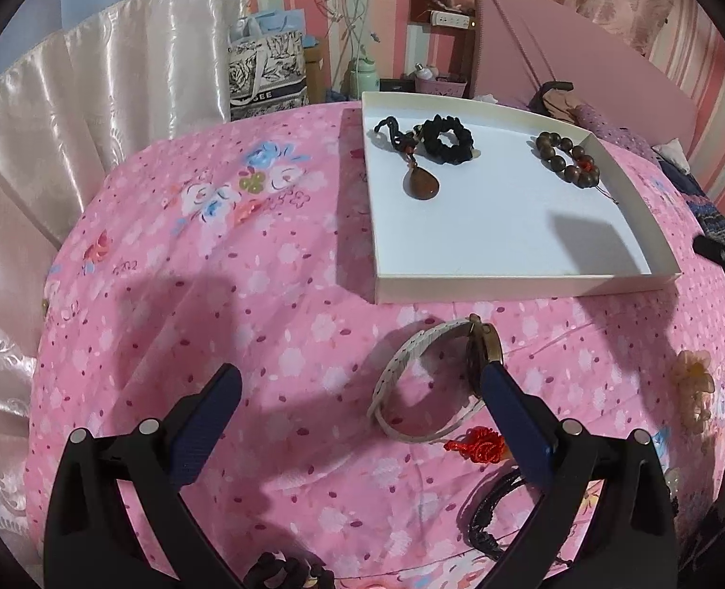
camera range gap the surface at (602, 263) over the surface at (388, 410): 50mm
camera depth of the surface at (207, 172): 237mm
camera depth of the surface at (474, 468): 136mm
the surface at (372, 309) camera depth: 183mm
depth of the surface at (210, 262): 186mm
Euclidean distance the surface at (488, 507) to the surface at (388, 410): 84mm
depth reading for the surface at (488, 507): 119mm
